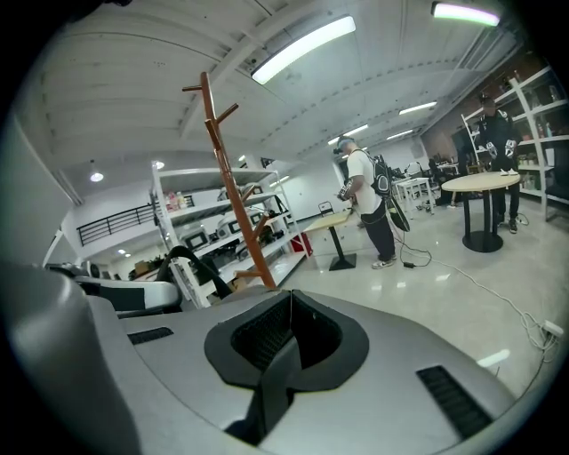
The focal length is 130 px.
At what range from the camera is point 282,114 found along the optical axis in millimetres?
2162

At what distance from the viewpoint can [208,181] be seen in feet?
5.146

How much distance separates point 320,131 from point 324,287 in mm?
3849

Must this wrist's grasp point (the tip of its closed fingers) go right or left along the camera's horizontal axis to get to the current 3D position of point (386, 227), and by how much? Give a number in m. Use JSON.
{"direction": "right", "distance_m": 1.121}

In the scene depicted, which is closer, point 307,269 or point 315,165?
point 307,269

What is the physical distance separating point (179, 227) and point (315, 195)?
4755mm

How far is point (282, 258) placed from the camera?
2757mm

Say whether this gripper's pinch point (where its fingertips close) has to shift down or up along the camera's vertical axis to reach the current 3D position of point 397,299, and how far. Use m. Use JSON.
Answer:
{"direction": "down", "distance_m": 0.617}

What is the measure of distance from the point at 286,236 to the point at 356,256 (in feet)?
4.203

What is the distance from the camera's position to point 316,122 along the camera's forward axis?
2750 millimetres

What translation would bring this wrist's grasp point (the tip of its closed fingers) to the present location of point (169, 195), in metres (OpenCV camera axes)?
(-1.100, -0.338, 0.860)

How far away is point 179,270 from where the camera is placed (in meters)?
1.278

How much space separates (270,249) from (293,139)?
3073mm

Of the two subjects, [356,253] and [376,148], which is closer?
[356,253]

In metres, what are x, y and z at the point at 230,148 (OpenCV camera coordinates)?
(-1.147, -1.489, 2.247)

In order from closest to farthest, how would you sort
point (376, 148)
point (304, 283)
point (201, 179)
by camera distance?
point (201, 179) < point (304, 283) < point (376, 148)

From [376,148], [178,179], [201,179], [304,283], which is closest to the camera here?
[178,179]

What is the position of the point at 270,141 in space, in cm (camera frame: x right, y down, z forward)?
(-46.2, -198.8, 283.5)

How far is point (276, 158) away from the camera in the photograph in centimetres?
348.4

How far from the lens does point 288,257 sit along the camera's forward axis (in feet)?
8.831

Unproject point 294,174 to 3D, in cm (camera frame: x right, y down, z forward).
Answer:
(18.4, -218.1, 545.3)

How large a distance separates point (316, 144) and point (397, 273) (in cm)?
438.7

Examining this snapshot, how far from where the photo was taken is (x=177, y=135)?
1.396 m

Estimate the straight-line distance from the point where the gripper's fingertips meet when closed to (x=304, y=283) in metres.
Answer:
1.905

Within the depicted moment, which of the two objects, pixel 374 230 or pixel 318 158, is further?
pixel 318 158

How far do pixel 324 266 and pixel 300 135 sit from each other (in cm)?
330.1

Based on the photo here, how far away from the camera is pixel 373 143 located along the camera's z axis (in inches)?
170.02
